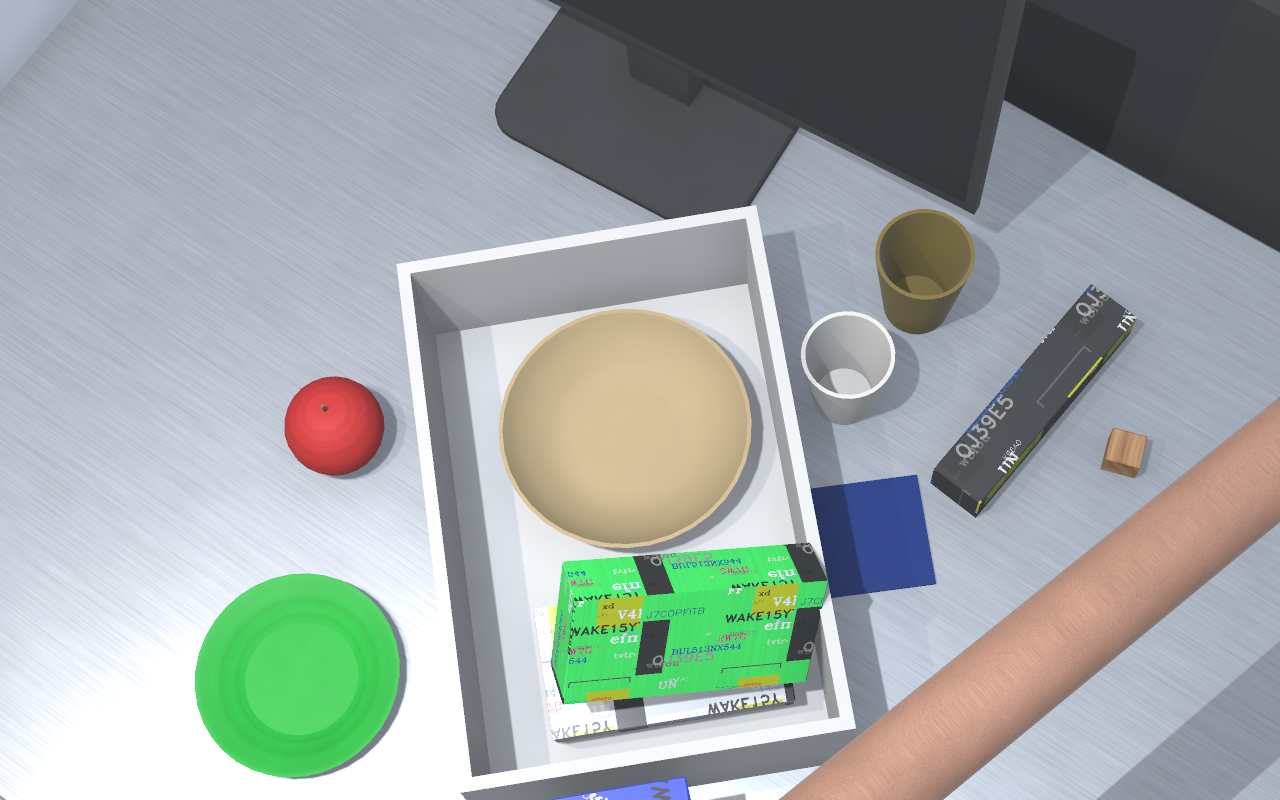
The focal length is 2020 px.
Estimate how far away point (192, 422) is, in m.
1.541
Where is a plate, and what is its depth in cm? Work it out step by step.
Position in the image: (297, 675)
Endpoints: (195, 675), (398, 675)
Size in pixels = 398 - 195 = 203 px
Actual size ≈ 14.7 cm
Distance = focal length × actual size / size in pixels = 2020 × 14.7 / 203 = 146.3 cm
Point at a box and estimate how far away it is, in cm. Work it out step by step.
Position in the image: (686, 622)
Endpoints: (554, 633), (819, 613)
Size in pixels = √((819 - 554)² + (633 - 613)²) = 266 px
Actual size ≈ 17.6 cm
Distance = focal length × actual size / size in pixels = 2020 × 17.6 / 266 = 133.7 cm
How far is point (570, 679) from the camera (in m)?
1.321
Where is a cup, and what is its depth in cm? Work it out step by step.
Position in the image: (847, 365)
Endpoints: (835, 313), (866, 415)
Size in pixels = √((866 - 835)² + (415 - 313)²) = 107 px
Actual size ≈ 7.7 cm
Distance = focal length × actual size / size in pixels = 2020 × 7.7 / 107 = 145.4 cm
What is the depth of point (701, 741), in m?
1.314
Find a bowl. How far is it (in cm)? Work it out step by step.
Position in the image: (625, 428)
Endpoints: (512, 484), (737, 372)
Size in pixels = √((737 - 512)² + (484 - 372)²) = 251 px
Actual size ≈ 18.4 cm
Distance = focal length × actual size / size in pixels = 2020 × 18.4 / 251 = 148.1 cm
